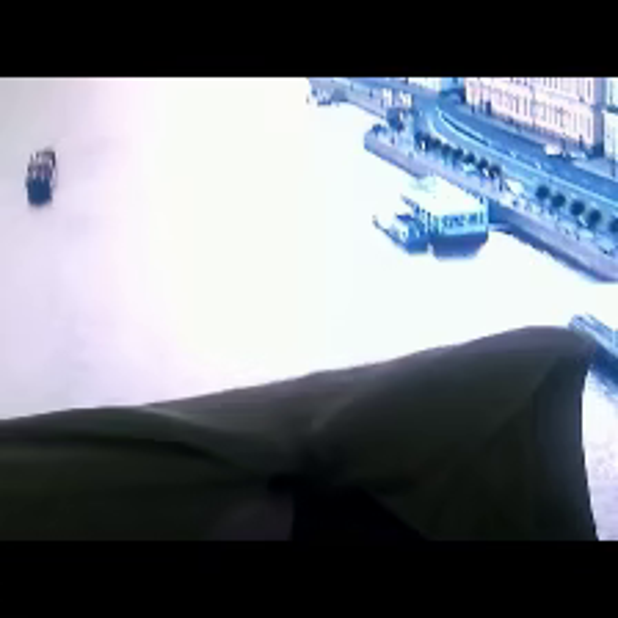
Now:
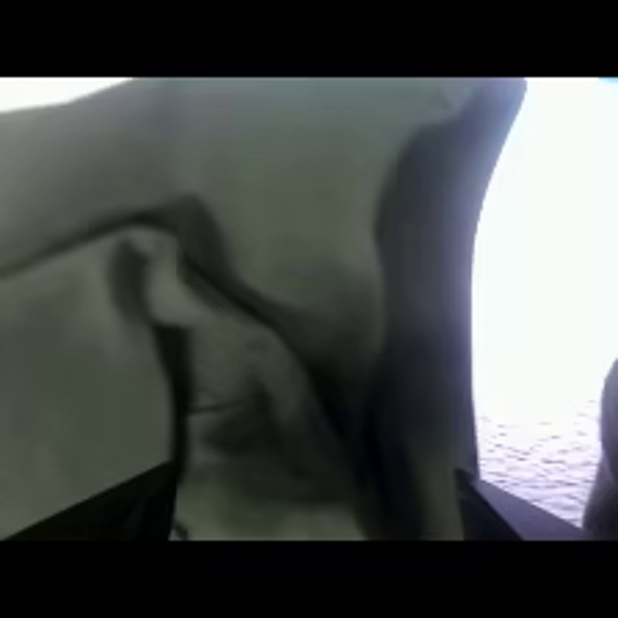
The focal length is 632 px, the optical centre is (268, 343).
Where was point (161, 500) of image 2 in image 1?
on the gripper
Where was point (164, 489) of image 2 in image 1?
on the gripper
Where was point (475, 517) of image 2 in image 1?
on the gripper
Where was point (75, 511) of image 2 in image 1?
on the gripper
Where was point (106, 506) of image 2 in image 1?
on the gripper
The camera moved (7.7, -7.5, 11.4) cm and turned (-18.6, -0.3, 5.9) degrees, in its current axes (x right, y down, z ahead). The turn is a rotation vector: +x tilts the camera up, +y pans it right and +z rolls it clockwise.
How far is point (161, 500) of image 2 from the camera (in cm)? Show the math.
In image 1: it moves with the camera, so can't triangulate
Depth by eye ≈ 14.9 cm
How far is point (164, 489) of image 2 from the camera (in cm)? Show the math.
In image 1: it moves with the camera, so can't triangulate
Depth by eye ≈ 15.0 cm
